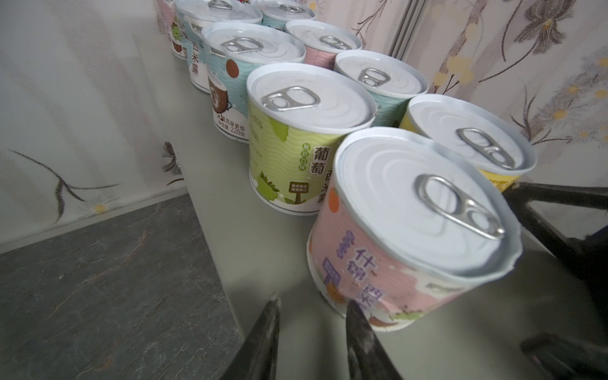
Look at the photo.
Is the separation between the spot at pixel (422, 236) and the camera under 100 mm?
yes
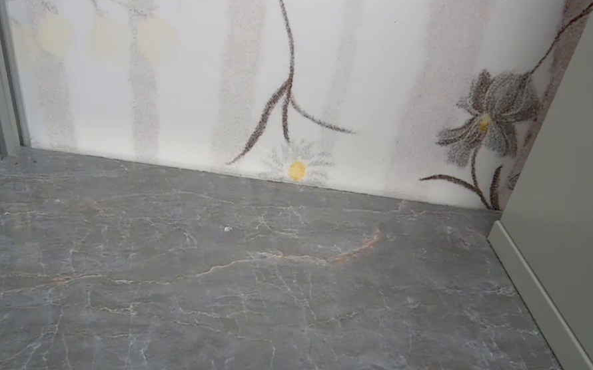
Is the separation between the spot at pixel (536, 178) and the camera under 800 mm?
yes
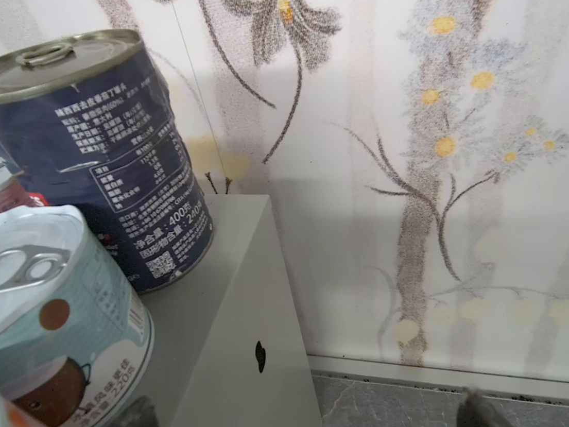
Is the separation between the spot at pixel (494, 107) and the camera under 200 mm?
no
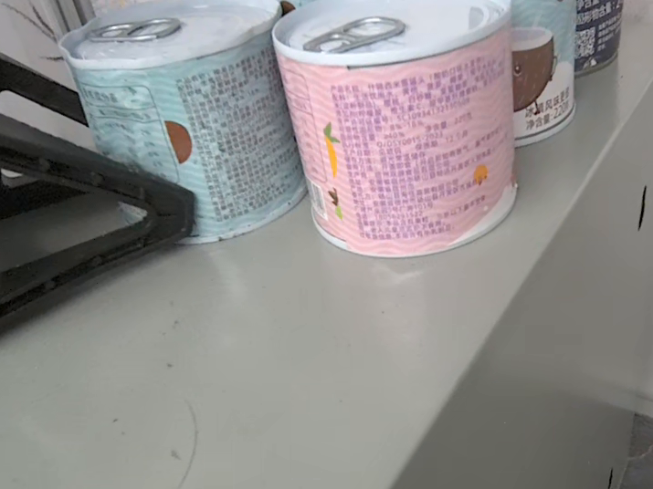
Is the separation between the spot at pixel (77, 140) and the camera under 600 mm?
yes
